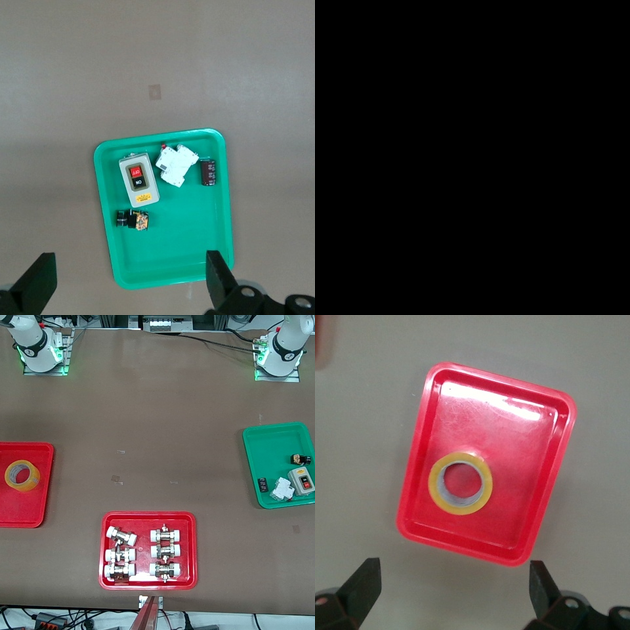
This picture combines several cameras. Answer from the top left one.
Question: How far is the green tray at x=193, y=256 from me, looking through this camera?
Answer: 57.7 cm

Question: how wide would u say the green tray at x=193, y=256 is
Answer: 26.4 cm

